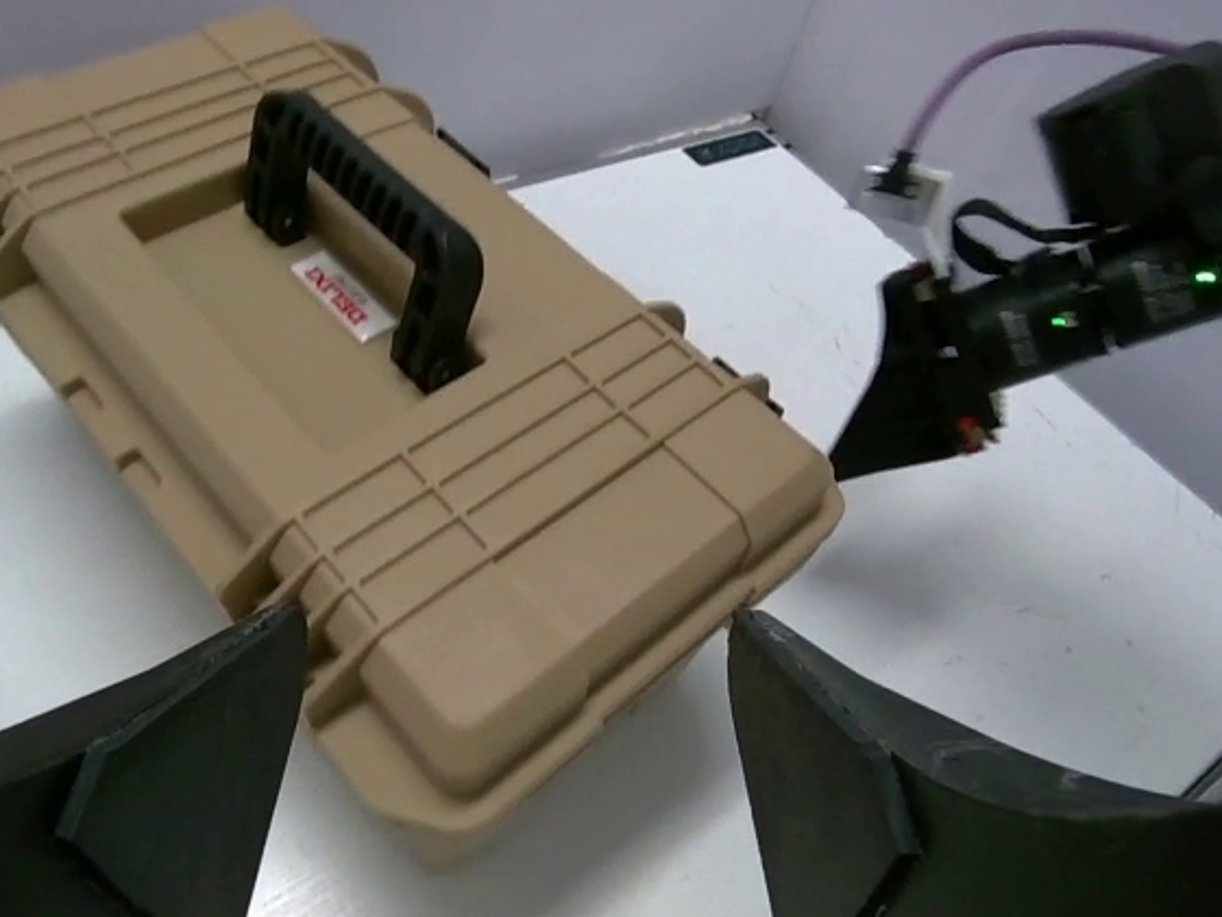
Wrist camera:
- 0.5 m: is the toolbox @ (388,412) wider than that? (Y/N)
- N
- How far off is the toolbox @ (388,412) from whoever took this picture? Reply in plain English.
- Looking through the camera, the toolbox @ (388,412) is about 36 cm away.
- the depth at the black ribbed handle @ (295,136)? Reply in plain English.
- The camera is separated from the black ribbed handle @ (295,136) by 38 cm.
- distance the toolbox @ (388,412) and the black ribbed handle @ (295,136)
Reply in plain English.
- Measured point to point, the toolbox @ (388,412) and the black ribbed handle @ (295,136) are 13 cm apart.
